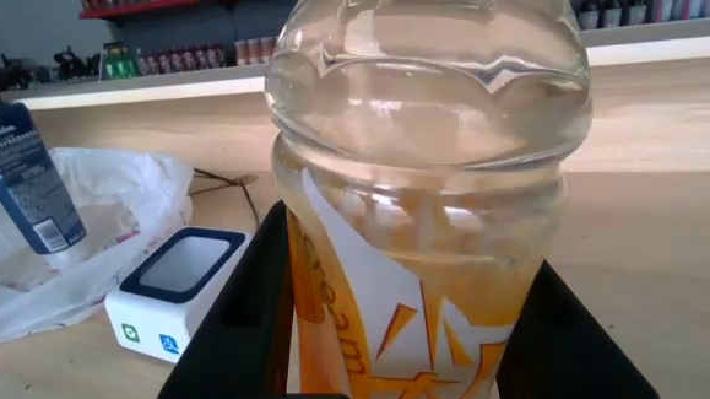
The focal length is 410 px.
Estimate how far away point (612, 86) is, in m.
0.47
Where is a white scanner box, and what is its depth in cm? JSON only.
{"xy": [158, 305], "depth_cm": 31.8}
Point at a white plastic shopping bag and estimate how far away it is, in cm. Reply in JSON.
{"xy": [28, 298], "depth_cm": 39.0}
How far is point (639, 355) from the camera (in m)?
0.29
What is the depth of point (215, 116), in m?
0.69
